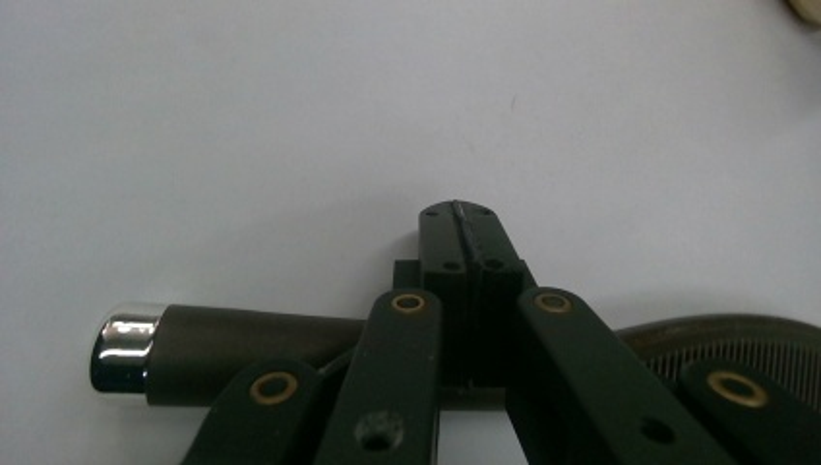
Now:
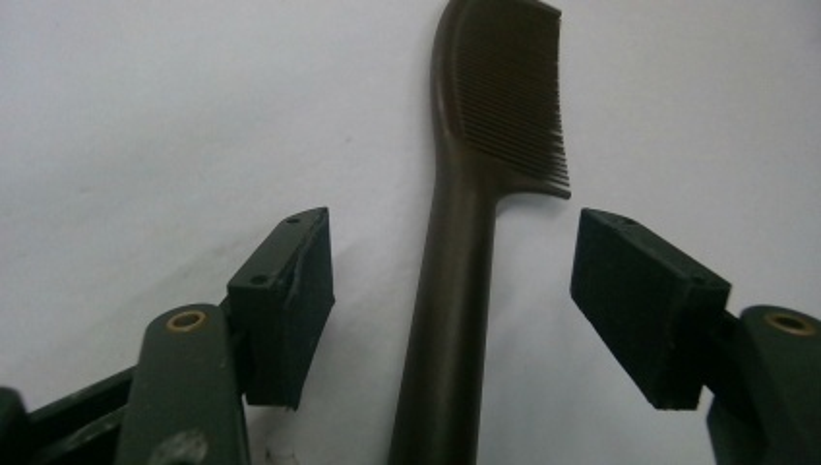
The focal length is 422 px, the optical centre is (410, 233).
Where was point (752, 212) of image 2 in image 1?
out of view
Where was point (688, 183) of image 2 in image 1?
out of view
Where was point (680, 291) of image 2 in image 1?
on the gripper
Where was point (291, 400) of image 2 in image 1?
on the gripper
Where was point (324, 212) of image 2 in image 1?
on the gripper
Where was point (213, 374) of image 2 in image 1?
on the gripper
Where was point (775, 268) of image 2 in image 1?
out of view
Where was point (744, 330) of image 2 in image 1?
on the gripper
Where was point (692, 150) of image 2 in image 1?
out of view
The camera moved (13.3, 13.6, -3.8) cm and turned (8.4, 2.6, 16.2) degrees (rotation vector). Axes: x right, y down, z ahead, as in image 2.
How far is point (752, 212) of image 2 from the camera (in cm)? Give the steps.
Same point in image 1: out of view, so can't triangulate
Depth: about 16.5 cm
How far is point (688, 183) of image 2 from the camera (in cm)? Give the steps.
Same point in image 1: out of view, so can't triangulate
Depth: about 16.3 cm
